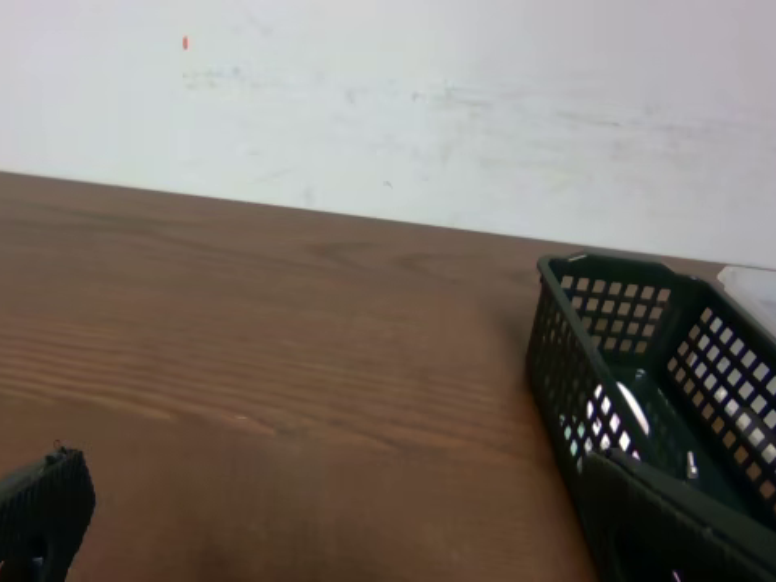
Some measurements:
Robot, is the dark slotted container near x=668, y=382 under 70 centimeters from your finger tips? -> yep
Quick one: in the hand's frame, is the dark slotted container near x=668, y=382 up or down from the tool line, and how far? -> 15.9 centimeters down
